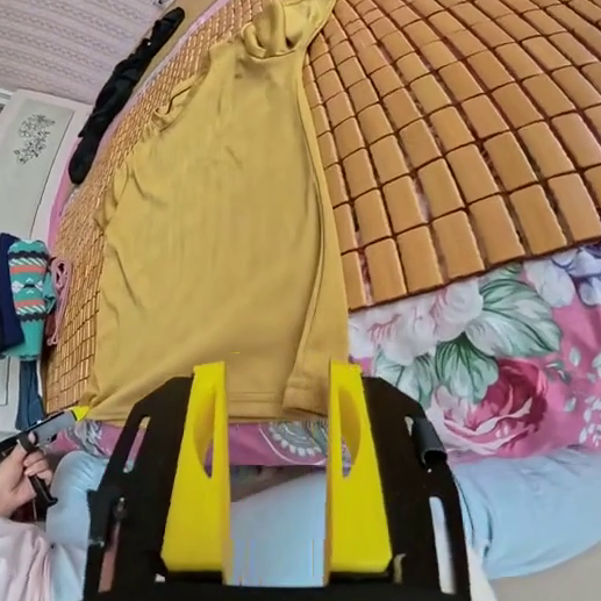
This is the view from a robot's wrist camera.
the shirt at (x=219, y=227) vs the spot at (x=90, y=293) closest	the shirt at (x=219, y=227)
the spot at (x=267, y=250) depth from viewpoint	10 inches
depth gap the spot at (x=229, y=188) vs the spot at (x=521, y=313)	7 inches
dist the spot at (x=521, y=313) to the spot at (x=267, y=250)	7 inches
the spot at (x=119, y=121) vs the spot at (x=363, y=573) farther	the spot at (x=119, y=121)
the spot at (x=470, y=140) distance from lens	7 inches
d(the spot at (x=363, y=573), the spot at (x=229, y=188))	13 inches
